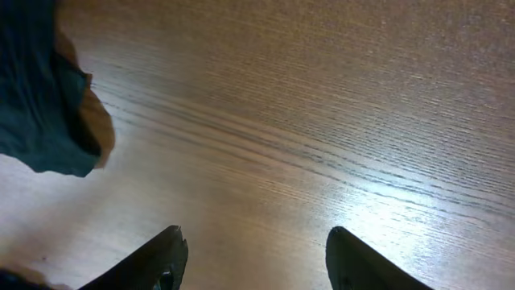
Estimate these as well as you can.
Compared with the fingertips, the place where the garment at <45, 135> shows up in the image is higher.
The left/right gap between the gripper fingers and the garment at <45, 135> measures 202 millimeters to the left.
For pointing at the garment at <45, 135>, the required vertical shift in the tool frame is down.
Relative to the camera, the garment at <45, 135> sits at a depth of 248 millimeters.
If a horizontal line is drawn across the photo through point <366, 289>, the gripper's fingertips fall above it.
